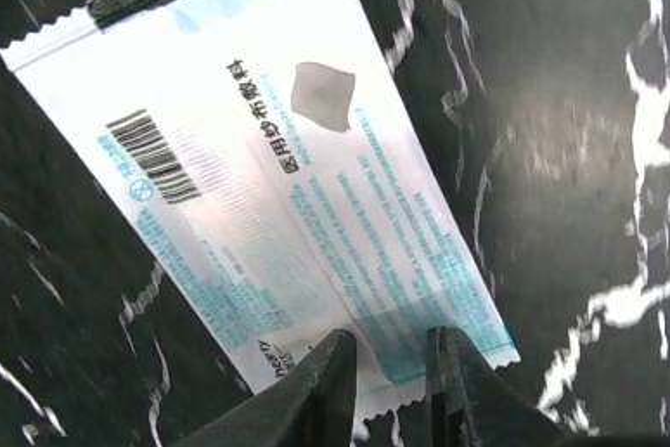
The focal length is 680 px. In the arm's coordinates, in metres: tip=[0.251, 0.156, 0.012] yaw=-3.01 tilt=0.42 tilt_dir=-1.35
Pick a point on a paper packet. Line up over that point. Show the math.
Paper packet: pixel (236, 113)
Where the gripper would land: (390, 339)
Gap right in the image: about -0.028 m
Gap up in the image: about 0.050 m
Image right, in the arm's axes = (cos(yaw), sin(yaw)) = (cos(-3.01), sin(-3.01)) = (-0.991, -0.131)
Image up, in the arm's axes = (-sin(yaw), cos(yaw)) = (0.131, -0.991)
Move = gap right * image right + gap up * image up = -0.028 * (-0.991, -0.131) + 0.050 * (0.131, -0.991) = (0.034, -0.046) m
New position = tip + move = (0.251, 0.156) + (0.034, -0.046) = (0.285, 0.110) m
Distance to move = sqrt(0.034^2 + (-0.046)^2) = 0.057 m
Lined up already (within 0.02 m)? 0.057 >= 0.02, so no
